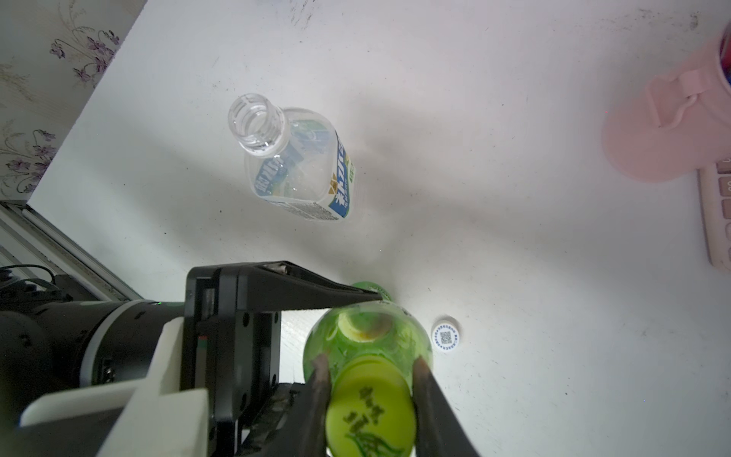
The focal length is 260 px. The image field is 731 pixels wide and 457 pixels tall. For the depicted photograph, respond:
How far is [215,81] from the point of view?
393 millimetres

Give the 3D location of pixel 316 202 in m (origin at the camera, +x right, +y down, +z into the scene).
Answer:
(-0.039, -0.017, 0.192)

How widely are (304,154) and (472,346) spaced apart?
258 mm

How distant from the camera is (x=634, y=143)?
27.0cm

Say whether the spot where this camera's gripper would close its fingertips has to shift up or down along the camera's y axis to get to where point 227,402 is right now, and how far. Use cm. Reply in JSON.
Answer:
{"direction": "down", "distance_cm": 2.8}

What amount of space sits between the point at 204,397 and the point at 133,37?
23.80 inches

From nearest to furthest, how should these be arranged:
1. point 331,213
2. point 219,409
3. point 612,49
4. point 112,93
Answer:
point 219,409
point 331,213
point 612,49
point 112,93

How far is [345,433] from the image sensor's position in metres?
0.074

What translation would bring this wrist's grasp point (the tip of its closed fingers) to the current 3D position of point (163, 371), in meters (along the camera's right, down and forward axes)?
(-0.079, 0.001, 0.002)

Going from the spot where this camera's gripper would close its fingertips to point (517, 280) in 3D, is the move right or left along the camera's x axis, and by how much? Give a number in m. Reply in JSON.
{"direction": "right", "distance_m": 0.167}

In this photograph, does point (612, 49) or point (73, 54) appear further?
point (73, 54)

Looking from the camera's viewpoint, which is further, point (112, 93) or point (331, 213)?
point (112, 93)

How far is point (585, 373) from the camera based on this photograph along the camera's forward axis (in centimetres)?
26.5

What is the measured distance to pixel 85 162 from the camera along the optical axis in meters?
0.409

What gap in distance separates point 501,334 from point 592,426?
0.114 m

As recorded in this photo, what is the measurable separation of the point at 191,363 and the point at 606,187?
1.317 feet

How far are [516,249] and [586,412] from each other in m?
0.165

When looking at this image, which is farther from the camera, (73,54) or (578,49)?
(73,54)

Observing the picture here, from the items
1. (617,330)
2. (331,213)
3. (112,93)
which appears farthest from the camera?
(112,93)

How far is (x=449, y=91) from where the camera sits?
33.3 cm

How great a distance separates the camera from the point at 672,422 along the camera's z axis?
248 mm

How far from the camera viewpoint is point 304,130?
178 millimetres

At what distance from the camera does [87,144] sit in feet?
1.358

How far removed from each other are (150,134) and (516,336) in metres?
0.569

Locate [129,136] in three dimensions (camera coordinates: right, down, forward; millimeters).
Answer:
(-377, -133, 403)

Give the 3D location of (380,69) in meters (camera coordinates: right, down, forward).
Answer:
(0.017, -0.202, 0.353)

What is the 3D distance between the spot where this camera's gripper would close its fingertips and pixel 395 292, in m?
0.215
